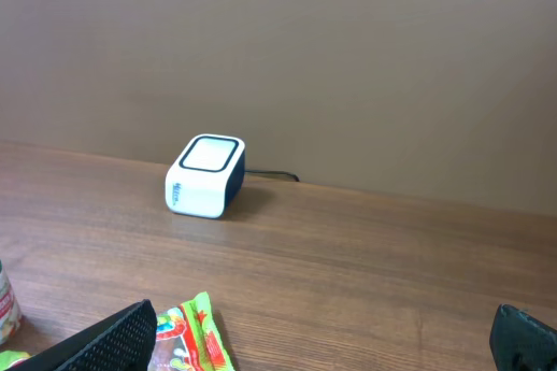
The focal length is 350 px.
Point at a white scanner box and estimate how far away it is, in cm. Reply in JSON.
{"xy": [203, 181], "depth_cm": 48.5}
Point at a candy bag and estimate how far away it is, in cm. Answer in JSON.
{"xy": [189, 360], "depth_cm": 25.7}
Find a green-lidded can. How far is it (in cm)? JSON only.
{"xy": [2, 318], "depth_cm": 28.7}
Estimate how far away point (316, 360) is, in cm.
30.3
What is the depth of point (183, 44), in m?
0.568
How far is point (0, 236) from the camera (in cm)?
42.6
